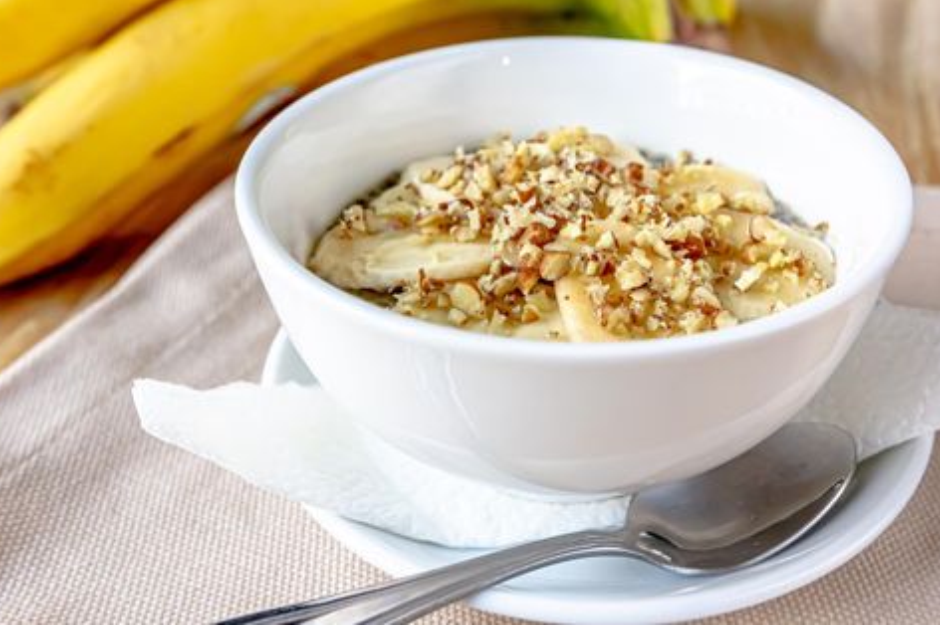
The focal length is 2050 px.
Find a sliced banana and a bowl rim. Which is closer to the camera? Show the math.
Sliced banana: at (395, 259), depth ≈ 43.7 cm
Bowl rim: at (546, 347), depth ≈ 37.0 cm
Depths: 37.0 < 43.7
Answer: bowl rim
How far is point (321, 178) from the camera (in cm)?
45.9
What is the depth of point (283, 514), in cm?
43.9
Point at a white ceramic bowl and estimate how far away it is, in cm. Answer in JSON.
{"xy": [570, 385], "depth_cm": 37.3}
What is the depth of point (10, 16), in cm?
55.9
